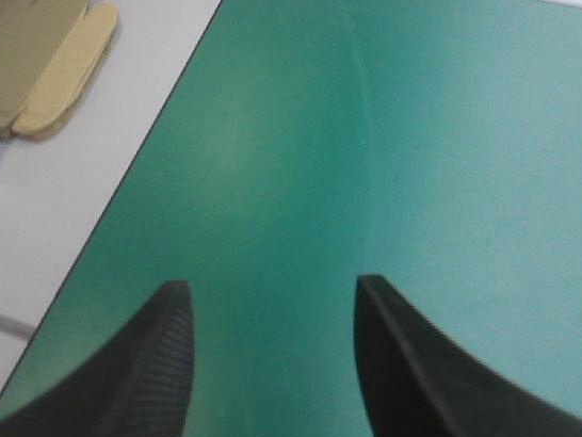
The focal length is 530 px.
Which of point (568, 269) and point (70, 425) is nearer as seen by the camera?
point (70, 425)

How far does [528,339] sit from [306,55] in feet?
0.878

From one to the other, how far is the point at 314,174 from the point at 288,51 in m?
0.122

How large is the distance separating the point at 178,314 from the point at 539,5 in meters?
0.455

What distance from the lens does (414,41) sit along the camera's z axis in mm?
437

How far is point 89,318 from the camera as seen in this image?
1.166 feet

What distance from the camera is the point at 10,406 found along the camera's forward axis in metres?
0.336

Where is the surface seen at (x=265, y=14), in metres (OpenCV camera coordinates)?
(-0.022, -0.183, 0.460)

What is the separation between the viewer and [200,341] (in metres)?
0.345

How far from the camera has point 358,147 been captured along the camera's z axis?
39.8cm

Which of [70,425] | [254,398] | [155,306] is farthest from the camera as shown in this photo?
[254,398]

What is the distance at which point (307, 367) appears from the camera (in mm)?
336

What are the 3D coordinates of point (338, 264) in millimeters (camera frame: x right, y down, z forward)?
(32, 31, 362)

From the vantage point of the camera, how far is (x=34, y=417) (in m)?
0.070

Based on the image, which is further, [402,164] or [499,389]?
[402,164]

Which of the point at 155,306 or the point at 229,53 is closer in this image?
the point at 155,306

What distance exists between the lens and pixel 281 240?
37.1cm

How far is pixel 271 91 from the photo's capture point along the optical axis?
425 millimetres

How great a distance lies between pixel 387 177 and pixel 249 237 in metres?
0.109

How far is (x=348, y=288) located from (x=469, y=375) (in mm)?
276

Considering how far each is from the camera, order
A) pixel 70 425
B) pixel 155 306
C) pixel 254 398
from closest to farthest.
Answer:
1. pixel 70 425
2. pixel 155 306
3. pixel 254 398

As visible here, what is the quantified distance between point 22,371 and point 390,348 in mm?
323

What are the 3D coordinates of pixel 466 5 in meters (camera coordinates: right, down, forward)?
(0.149, -0.182, 0.448)
